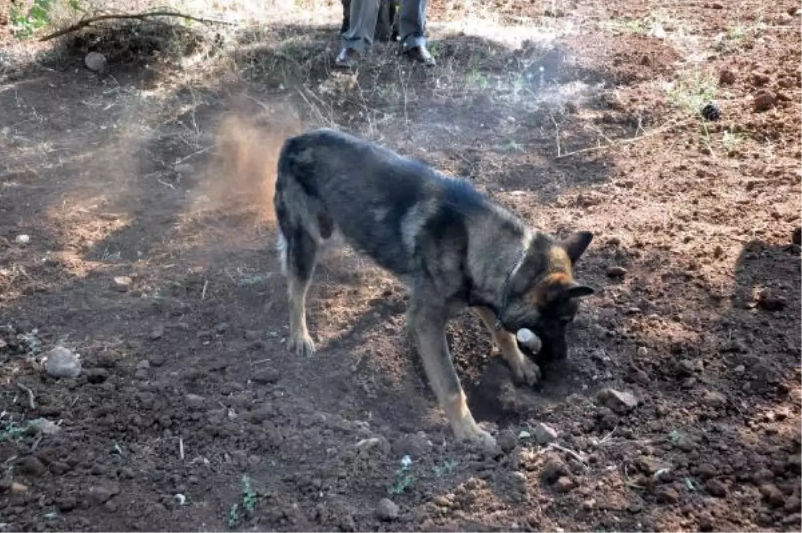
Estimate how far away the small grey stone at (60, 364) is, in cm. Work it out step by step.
Opposite edges: (43, 363), (81, 363)
Real size ≈ 22.7 cm
Size in the image = 81 - 43 = 38 px
Focal length ≈ 770 px
Depth = focal length × real size / size in the image = 770 × 22.7 / 38 = 460.0 cm
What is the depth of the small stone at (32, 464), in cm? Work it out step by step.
Opposite edges: (18, 467), (45, 467)
Real size ≈ 13.1 cm
Size in the image = 45 - 18 = 27 px
Depth = focal length × real size / size in the image = 770 × 13.1 / 27 = 373.6 cm
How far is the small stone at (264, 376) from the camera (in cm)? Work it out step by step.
Opposite edges: (250, 377), (278, 375)
Real size ≈ 17.7 cm
Size in the image = √((278 - 250)² + (377 - 375)²) = 28 px
Depth = focal length × real size / size in the image = 770 × 17.7 / 28 = 486.8 cm
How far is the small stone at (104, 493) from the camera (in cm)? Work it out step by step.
Opposite edges: (85, 494), (118, 492)
Real size ≈ 15.9 cm
Size in the image = √((118 - 85)² + (494 - 492)²) = 33 px
Depth = focal length × real size / size in the image = 770 × 15.9 / 33 = 371.0 cm
